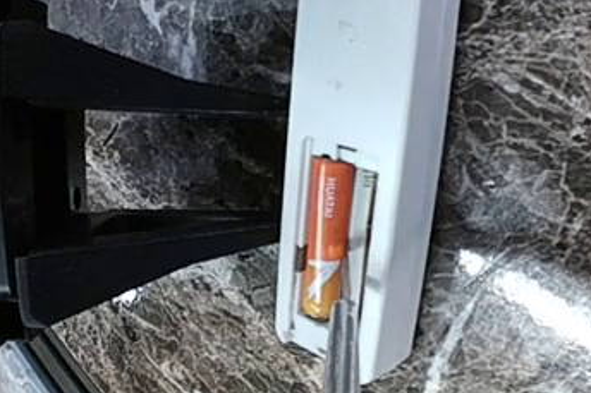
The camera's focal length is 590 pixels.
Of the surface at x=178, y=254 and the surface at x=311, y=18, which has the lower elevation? The surface at x=311, y=18
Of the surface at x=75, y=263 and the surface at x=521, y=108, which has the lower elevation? The surface at x=521, y=108
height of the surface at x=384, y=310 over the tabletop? Approx. 1.9 cm
